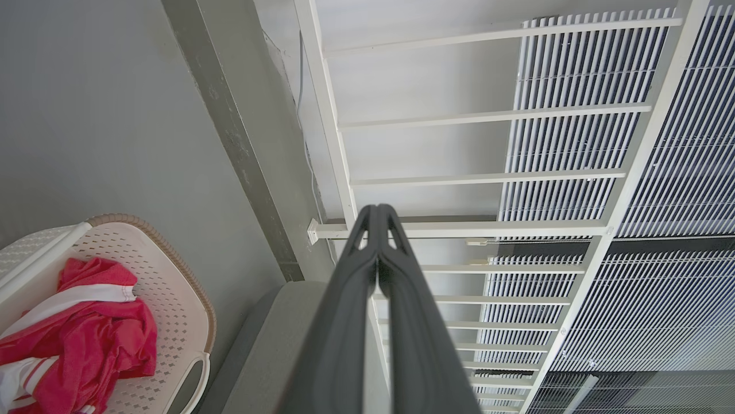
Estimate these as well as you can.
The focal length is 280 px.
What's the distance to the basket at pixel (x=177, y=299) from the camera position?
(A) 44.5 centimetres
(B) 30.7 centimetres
(A) 44.5 centimetres
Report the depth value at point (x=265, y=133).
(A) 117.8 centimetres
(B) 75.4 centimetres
(B) 75.4 centimetres
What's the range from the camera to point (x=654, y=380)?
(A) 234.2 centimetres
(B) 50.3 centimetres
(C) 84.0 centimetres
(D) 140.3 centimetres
(D) 140.3 centimetres
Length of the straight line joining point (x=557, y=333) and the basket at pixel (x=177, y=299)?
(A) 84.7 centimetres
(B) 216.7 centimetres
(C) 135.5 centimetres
(C) 135.5 centimetres
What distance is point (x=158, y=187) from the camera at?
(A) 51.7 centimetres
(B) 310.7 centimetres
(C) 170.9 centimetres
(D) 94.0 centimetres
(A) 51.7 centimetres
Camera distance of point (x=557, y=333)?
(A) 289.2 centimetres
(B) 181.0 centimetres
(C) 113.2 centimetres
(C) 113.2 centimetres
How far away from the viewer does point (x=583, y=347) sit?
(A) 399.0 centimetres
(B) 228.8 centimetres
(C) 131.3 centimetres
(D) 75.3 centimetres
(C) 131.3 centimetres
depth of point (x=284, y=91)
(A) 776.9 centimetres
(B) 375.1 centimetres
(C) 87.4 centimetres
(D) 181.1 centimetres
(C) 87.4 centimetres
